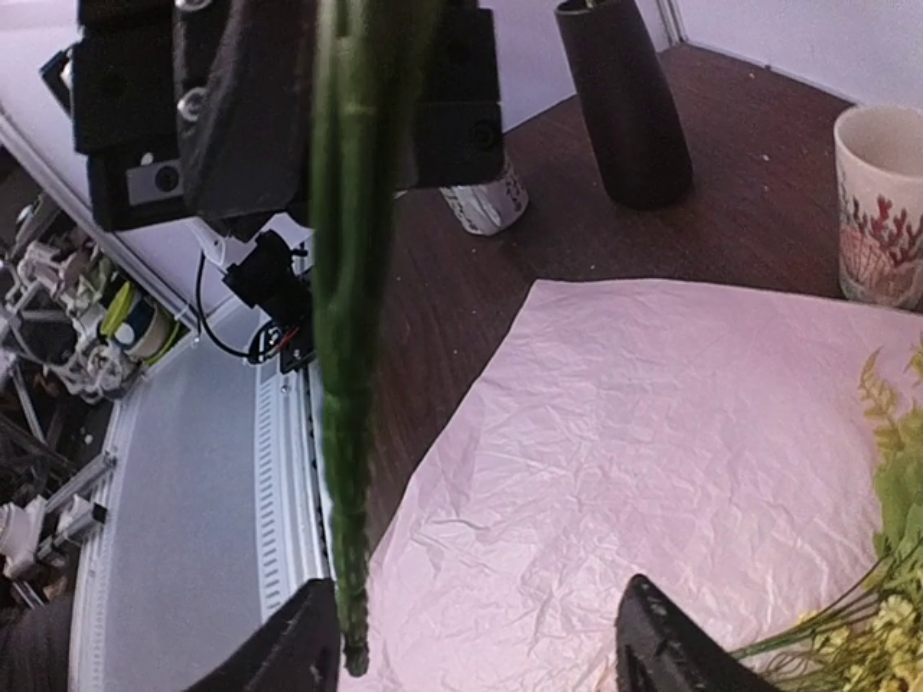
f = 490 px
[request] The mug at (870, 270) right or left of gripper?
A: right
B: left
[reply] A
[request] Taking the paper at (668, 431) as the reference point, is the mug at (870, 270) to the right or to the left in the picture?
A: left
B: right
[reply] B
[request] Would the gripper fingertips overshoot the paper at (668, 431) given a forward move of 0.3 m?
A: Yes
B: No
[reply] A
